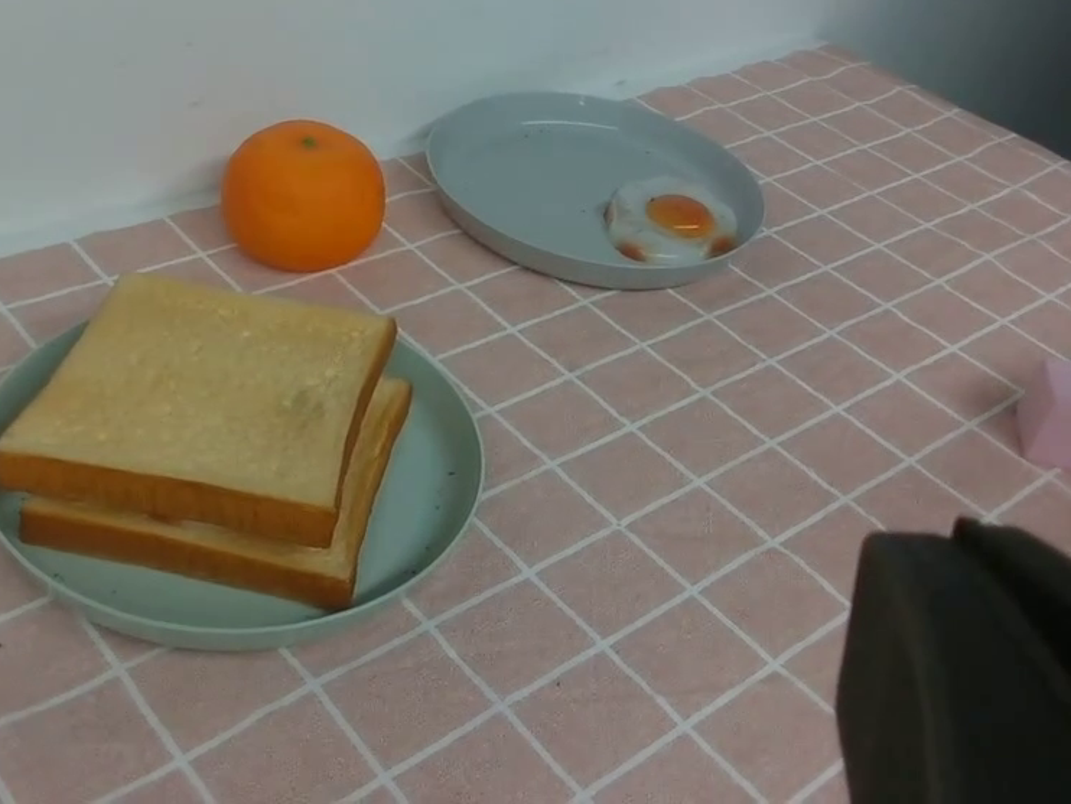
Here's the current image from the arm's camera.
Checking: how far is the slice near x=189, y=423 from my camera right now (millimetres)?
464 millimetres
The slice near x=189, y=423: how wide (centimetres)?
11.2 centimetres
